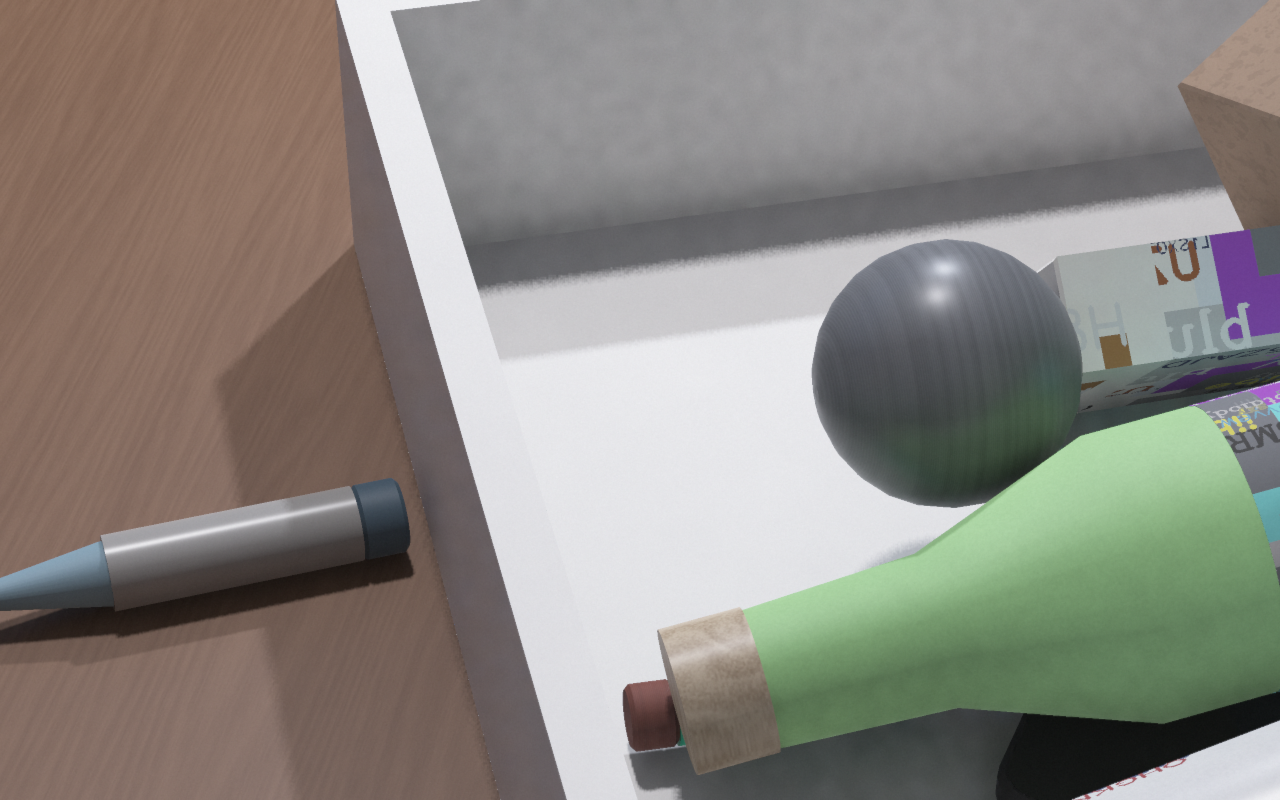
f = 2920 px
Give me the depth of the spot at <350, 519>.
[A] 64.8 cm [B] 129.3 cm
[A] 64.8 cm
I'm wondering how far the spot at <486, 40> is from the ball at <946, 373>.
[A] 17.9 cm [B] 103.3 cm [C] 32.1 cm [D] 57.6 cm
[A] 17.9 cm
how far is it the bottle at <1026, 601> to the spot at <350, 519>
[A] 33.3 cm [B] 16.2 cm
[B] 16.2 cm
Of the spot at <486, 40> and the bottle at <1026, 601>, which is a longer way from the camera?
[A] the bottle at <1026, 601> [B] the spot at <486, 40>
[B] the spot at <486, 40>
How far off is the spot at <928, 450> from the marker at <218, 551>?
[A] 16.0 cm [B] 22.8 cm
[A] 16.0 cm
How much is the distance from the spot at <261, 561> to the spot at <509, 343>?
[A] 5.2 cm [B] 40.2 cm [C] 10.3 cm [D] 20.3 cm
[C] 10.3 cm
